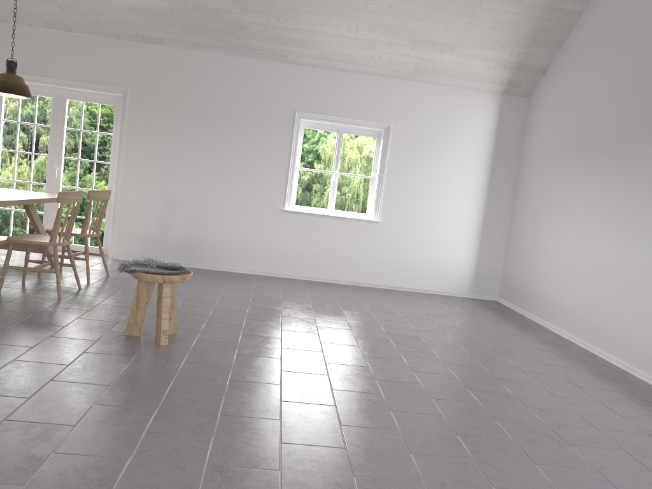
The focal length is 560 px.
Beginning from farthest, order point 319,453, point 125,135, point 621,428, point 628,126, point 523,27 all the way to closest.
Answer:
1. point 125,135
2. point 523,27
3. point 628,126
4. point 621,428
5. point 319,453

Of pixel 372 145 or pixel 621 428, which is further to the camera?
pixel 372 145

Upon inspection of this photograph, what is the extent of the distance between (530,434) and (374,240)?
434 cm

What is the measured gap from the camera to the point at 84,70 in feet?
22.1

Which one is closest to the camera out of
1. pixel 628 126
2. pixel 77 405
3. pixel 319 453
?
pixel 319 453

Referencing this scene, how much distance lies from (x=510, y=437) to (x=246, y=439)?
1404mm

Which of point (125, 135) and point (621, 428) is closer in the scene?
point (621, 428)

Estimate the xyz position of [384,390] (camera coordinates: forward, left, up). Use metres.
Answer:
(3.45, -0.36, -0.89)

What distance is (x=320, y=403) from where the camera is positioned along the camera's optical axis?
312 cm

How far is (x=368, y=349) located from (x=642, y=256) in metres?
2.39

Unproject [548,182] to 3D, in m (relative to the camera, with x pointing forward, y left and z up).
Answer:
(6.41, -2.52, 0.70)

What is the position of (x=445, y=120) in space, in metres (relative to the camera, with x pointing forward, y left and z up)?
(7.13, -1.51, 1.56)

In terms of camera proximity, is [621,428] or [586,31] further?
[586,31]

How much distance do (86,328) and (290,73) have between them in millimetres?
4180

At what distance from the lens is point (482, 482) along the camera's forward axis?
244 centimetres

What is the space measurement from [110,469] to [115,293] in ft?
10.4

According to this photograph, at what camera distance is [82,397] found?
9.21 feet

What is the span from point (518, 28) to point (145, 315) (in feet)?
16.6

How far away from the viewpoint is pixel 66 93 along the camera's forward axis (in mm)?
6935

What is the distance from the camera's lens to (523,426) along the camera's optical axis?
315cm

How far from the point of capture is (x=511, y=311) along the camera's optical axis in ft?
22.3

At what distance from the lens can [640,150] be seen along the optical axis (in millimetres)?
4805

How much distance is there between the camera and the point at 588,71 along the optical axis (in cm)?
582
